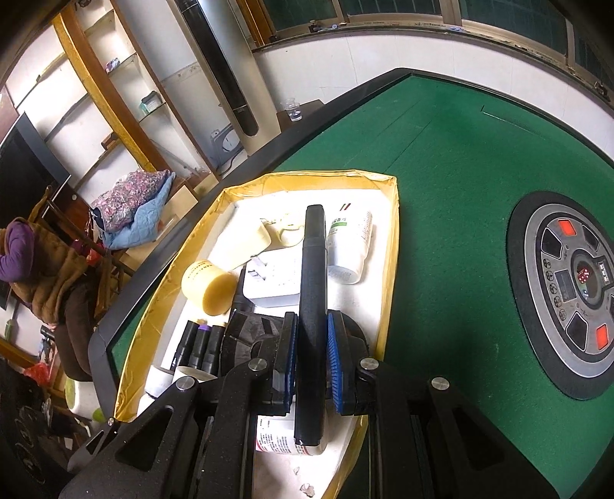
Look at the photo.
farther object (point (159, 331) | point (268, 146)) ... point (268, 146)
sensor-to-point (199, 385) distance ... 0.064 m
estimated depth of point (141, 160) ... 1.195 m
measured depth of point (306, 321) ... 0.112 m
